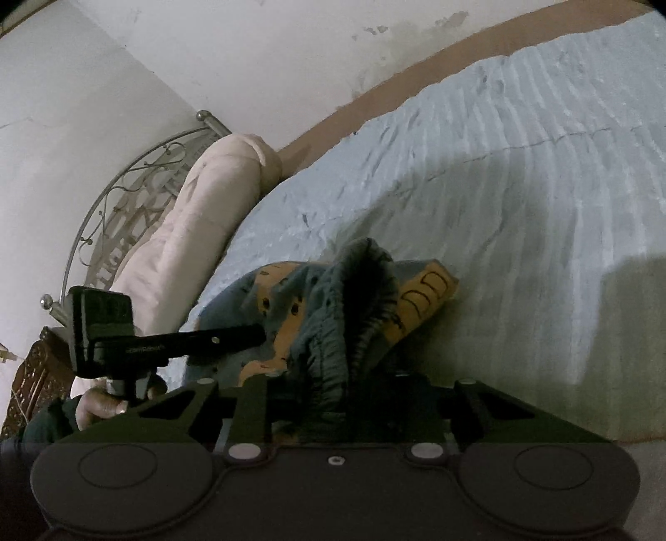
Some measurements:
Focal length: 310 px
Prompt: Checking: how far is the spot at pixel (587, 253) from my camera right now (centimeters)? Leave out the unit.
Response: 12.1

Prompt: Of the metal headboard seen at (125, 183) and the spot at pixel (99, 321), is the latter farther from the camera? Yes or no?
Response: no

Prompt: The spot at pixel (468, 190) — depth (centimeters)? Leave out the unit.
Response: 21.9

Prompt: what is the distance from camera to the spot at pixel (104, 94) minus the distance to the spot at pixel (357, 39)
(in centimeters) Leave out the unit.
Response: 19.3

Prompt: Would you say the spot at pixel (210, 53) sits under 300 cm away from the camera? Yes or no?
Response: yes

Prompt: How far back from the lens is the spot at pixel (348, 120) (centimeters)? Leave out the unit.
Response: 102.6

